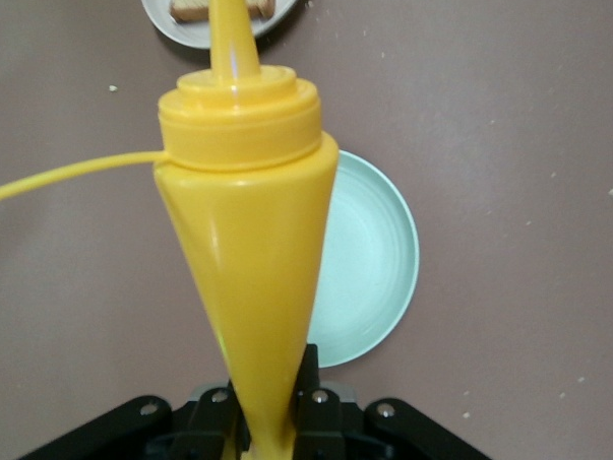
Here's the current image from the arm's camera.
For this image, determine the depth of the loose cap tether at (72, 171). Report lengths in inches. about 17.9 inches
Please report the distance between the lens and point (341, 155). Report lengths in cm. about 35.5 centimeters
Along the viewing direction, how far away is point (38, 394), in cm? about 43.6 centimeters
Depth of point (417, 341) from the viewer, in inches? about 13.7 inches
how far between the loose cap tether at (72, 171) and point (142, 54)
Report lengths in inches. about 6.2 inches
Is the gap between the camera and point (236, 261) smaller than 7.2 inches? yes
